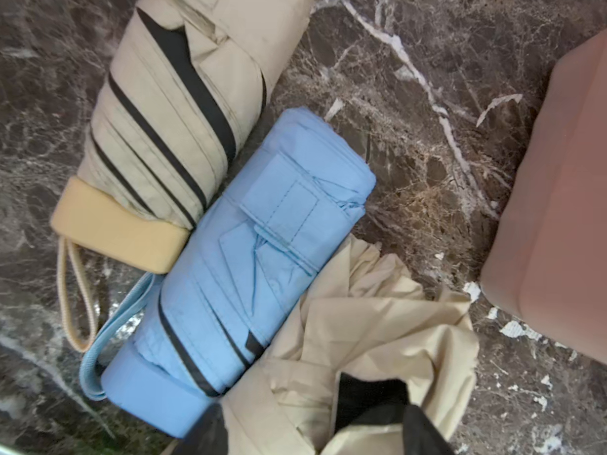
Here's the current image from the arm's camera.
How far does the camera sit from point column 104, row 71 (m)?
About 0.168 m
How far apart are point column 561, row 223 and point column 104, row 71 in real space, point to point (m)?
About 0.247 m
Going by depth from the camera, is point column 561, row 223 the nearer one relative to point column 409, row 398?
Nope
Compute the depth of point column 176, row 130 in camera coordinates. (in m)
About 0.140 m
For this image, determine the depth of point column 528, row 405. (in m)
About 0.240 m
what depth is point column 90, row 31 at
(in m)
About 0.166 m
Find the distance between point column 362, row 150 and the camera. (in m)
About 0.200 m
